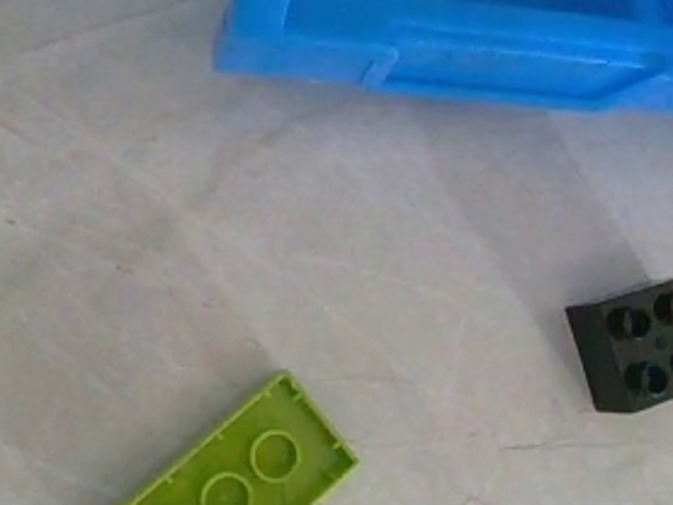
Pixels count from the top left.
[request] I need the actual distance from the lime brick at (224, 498) to pixel (74, 214), not the on-screen one. Use a full sentence.
[reply] The distance from the lime brick at (224, 498) to pixel (74, 214) is 84 mm.
[request] Say how far pixel (540, 146) is from pixel (78, 379). Tell me briefly.
[reply] Pixel (540, 146) and pixel (78, 379) sit about 151 mm from each other.
[request] Tell me the distance from the camera to the lime brick at (224, 498). Use a full sentence.
[reply] In camera coordinates, the lime brick at (224, 498) has a depth of 246 mm.
[request] Depth to pixel (74, 214), please. Tell me briefly.
[reply] Pixel (74, 214) appears at a camera distance of 254 mm.
